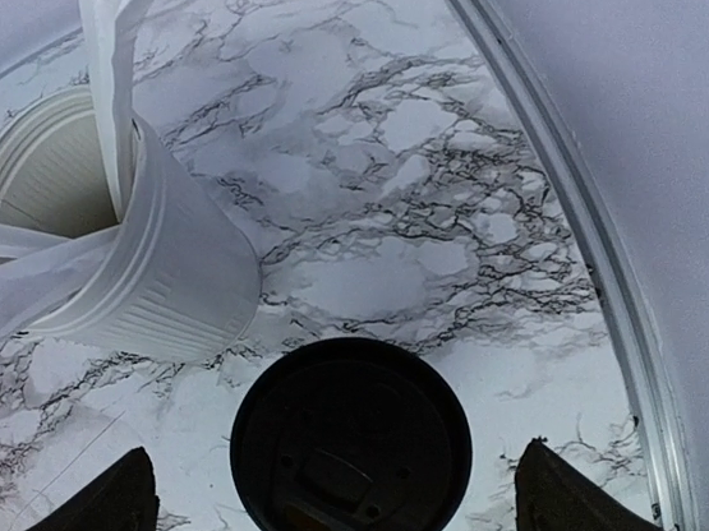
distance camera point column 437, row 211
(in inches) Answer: 11.4in.
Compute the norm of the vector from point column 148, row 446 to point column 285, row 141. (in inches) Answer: 9.3in.
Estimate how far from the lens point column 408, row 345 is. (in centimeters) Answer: 26.6cm.
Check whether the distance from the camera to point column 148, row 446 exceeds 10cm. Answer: Yes.
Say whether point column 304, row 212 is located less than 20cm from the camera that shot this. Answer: No.
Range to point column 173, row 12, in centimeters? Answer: 37.0cm.
